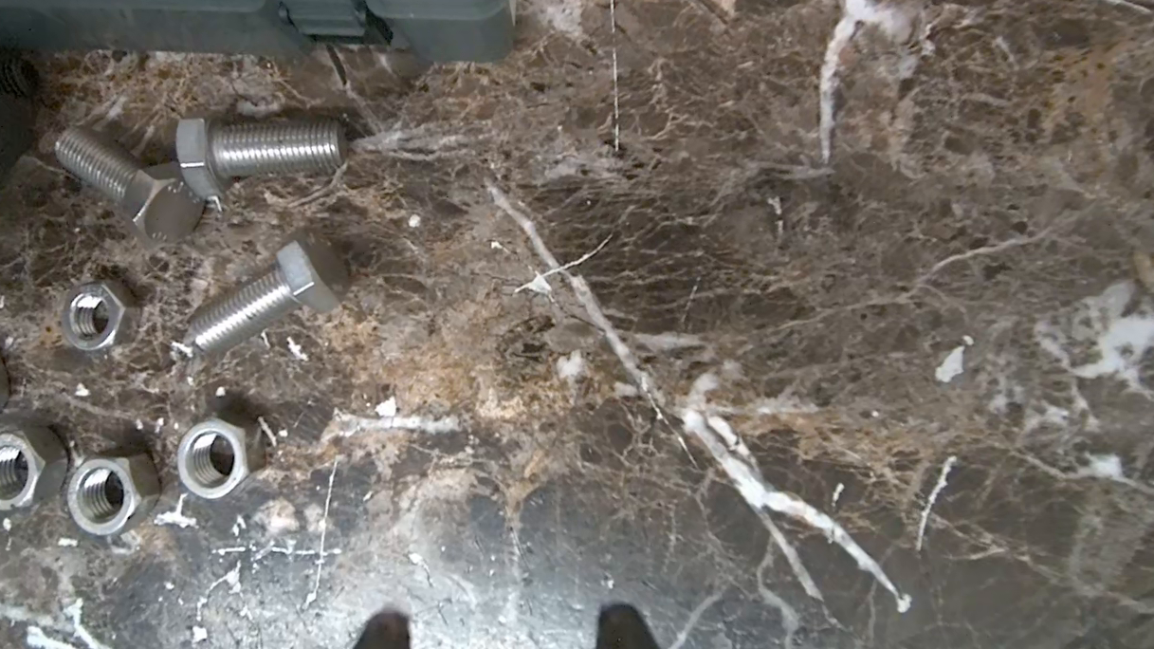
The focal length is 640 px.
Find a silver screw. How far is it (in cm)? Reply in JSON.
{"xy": [306, 282], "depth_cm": 19.3}
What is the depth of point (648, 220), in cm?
20.6
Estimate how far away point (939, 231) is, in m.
0.20
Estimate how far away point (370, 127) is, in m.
0.22
